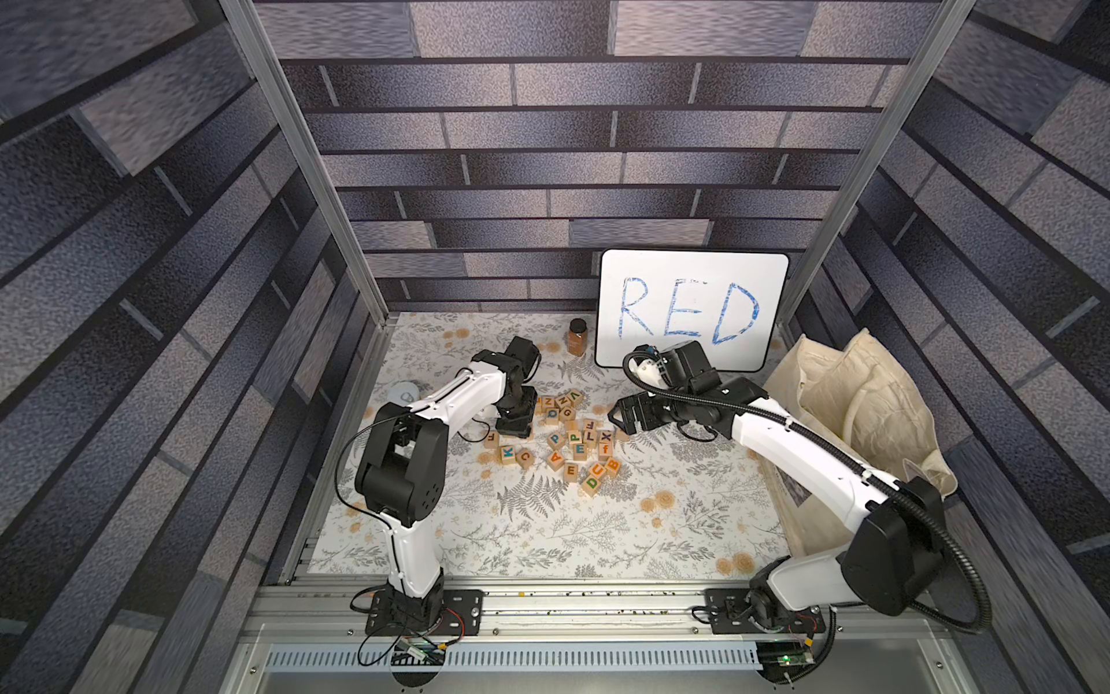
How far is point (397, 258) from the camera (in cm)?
111.8
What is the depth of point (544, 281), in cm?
119.5
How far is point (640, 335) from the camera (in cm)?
100.8
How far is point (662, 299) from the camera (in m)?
0.97
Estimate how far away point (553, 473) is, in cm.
92.6
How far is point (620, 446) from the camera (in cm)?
96.9
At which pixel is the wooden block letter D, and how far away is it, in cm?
(590, 485), 88.2 cm
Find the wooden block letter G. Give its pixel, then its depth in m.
(525, 457), 0.921 m
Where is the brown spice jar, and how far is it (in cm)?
(578, 336), 107.9 cm
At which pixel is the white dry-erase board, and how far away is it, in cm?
(731, 302), 96.6 cm
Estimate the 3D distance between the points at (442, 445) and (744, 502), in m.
0.68
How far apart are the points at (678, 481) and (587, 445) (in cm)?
21.3
